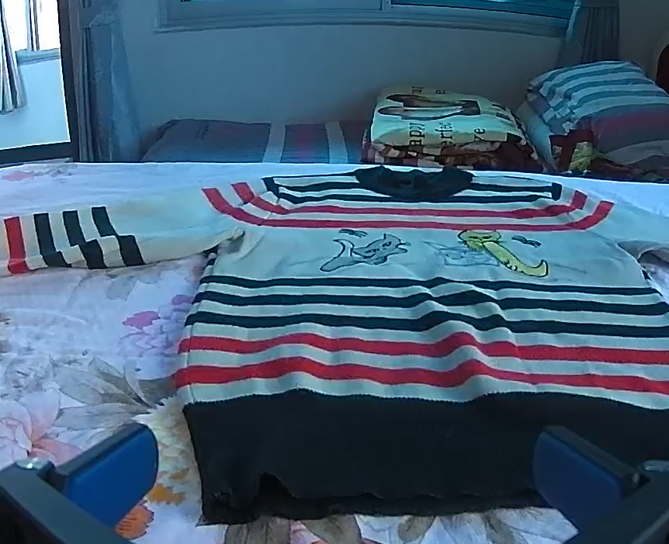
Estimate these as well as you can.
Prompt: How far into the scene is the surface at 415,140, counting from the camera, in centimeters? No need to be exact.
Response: 155 cm

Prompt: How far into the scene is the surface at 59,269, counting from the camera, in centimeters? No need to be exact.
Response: 53 cm

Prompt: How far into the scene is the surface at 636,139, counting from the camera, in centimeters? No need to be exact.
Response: 149 cm

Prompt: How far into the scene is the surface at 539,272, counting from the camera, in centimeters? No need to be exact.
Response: 54 cm

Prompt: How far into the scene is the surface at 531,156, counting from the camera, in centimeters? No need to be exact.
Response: 153 cm

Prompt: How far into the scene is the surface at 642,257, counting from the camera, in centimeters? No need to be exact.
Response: 58 cm

